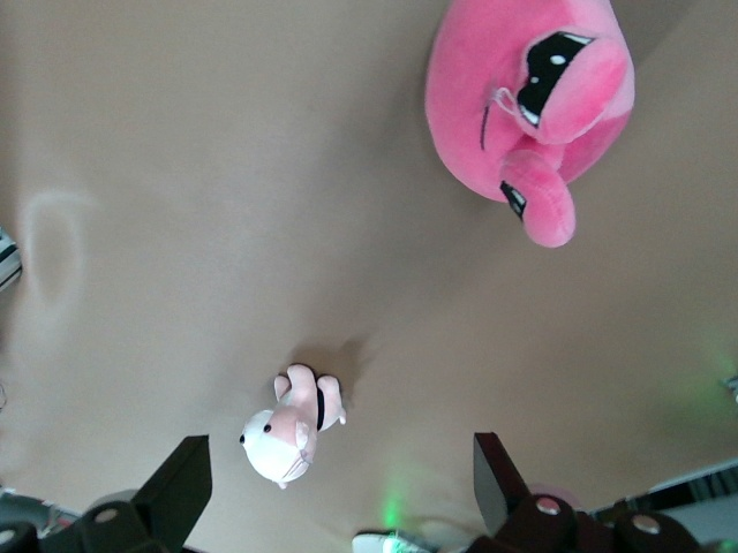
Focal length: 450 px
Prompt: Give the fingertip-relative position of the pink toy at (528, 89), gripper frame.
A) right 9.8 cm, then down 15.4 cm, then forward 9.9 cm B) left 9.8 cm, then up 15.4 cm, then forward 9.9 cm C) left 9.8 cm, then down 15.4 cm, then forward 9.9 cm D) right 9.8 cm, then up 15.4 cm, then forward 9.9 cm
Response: D

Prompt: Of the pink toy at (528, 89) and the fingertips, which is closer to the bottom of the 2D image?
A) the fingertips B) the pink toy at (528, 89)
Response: A

